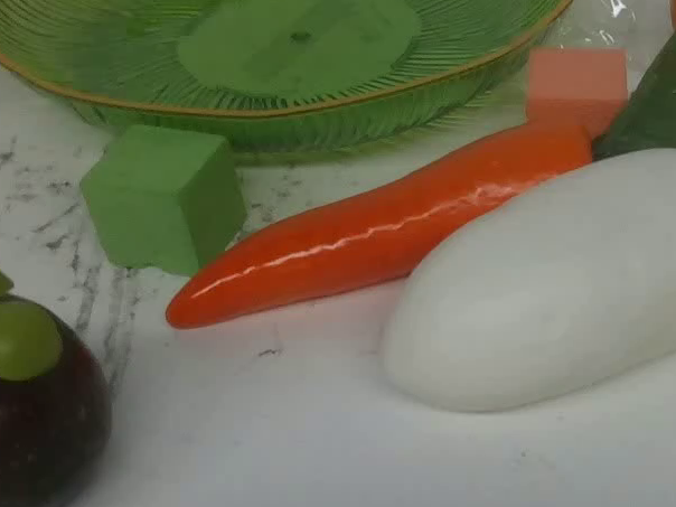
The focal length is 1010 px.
camera depth of the point at x=357, y=406: 0.296 meters
the point at x=68, y=332 vs the point at x=438, y=139 closest: the point at x=68, y=332
the point at x=265, y=421 depth from viewpoint: 0.297 meters
distance from camera to the point at x=256, y=176: 0.391 meters
the point at x=349, y=124 farther than the point at x=271, y=420 by: 0.070 meters
the point at x=265, y=421 / the point at x=68, y=332 distance: 0.060 meters
